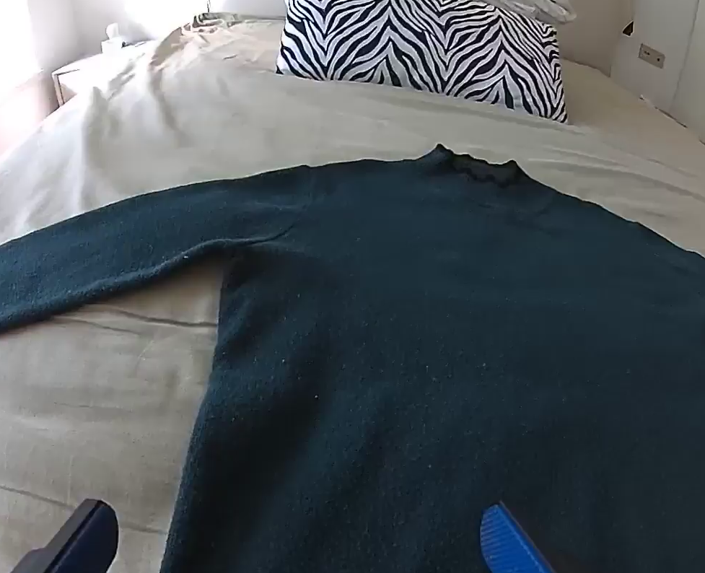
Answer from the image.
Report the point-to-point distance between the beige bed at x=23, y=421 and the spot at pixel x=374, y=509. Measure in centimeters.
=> 20.9
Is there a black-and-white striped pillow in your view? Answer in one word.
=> Yes
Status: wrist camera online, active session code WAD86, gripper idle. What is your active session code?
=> My active session code is WAD86.
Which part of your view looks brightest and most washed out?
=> The upper left corner is the brightest and looks washed out.
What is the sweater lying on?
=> The sweater is lying on a bed with a beige cover.
